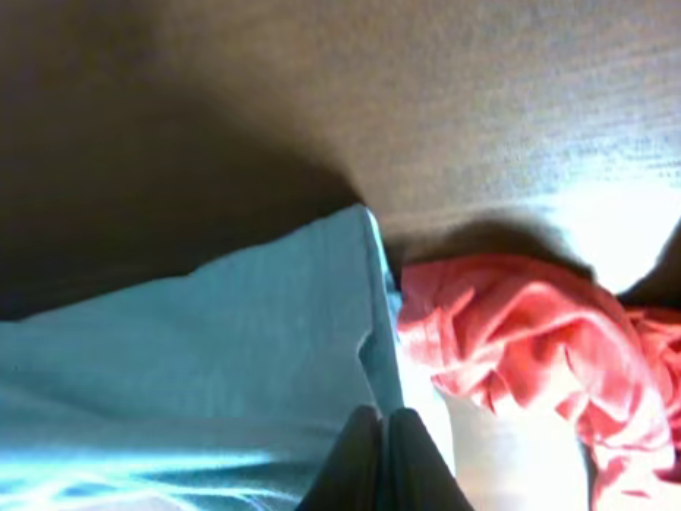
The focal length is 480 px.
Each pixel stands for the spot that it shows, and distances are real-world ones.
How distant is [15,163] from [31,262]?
5.1 cm

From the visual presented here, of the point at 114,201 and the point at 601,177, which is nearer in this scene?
the point at 601,177

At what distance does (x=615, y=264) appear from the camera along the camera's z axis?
205mm

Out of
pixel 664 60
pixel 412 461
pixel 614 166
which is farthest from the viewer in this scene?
pixel 614 166

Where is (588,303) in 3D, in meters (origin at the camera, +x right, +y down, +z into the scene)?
(0.102, 0.020, 0.186)

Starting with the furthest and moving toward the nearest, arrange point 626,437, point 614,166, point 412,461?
point 626,437 → point 614,166 → point 412,461

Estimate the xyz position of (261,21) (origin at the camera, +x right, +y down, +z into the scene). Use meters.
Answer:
(-0.028, -0.083, 0.171)

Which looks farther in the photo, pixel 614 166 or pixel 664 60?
pixel 614 166

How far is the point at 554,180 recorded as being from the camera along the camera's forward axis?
18.9 centimetres

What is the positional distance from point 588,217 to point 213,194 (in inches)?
6.35

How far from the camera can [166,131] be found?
0.644 feet

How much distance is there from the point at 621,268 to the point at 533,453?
0.441ft

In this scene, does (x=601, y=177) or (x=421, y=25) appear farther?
(x=601, y=177)

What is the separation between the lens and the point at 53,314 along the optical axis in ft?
0.81

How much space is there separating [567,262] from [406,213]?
0.08m

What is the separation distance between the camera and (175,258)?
0.23 m

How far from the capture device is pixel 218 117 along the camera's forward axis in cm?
19.1

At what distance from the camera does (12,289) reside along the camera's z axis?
0.25 metres

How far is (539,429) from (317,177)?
0.20 metres

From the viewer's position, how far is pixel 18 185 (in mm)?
216

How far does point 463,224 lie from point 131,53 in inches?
5.74

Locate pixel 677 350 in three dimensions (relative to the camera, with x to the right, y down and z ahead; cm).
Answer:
(15.8, 4.5, 20.8)

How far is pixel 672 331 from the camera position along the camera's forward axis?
201mm
